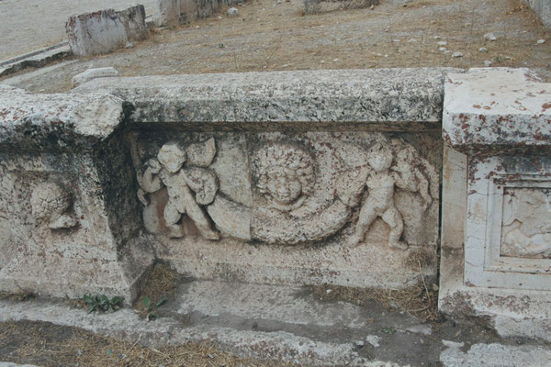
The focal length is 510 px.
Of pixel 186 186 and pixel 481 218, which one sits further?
pixel 186 186

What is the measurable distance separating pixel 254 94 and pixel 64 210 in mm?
1224

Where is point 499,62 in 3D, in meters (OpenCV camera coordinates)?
(1.99, -1.08, 4.58)

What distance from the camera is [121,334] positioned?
2.55 m

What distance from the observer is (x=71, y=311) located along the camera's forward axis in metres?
2.73

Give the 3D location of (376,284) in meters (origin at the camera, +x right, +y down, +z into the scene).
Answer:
(0.51, 0.51, 2.59)

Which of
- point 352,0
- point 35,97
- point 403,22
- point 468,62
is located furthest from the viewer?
point 352,0

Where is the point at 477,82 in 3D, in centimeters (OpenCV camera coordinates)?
(87, -44, 220)

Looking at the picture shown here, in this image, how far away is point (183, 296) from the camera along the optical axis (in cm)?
275

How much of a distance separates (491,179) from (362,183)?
59cm

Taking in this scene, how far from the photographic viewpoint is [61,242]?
9.24 feet

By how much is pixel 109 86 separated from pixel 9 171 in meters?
0.69

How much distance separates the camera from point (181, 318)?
2.59 meters

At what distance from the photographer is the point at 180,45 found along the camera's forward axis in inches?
294

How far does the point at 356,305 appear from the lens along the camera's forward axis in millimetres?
2539

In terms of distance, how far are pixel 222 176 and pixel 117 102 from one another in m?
0.64

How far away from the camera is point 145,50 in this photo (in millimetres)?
7621

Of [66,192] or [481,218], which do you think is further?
[66,192]

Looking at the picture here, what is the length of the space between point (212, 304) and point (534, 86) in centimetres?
181

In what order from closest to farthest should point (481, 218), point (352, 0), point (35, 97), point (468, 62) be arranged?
point (481, 218) < point (35, 97) < point (468, 62) < point (352, 0)

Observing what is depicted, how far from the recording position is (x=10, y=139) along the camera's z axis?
8.09 ft

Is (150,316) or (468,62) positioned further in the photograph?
(468,62)

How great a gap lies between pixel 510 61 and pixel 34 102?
3.99 m
